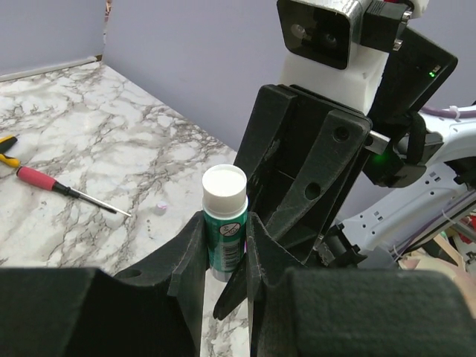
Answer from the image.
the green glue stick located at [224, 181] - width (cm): 1.7
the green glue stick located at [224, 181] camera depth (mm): 115
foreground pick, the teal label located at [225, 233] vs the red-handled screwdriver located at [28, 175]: teal label
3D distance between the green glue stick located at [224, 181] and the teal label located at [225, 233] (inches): 1.0
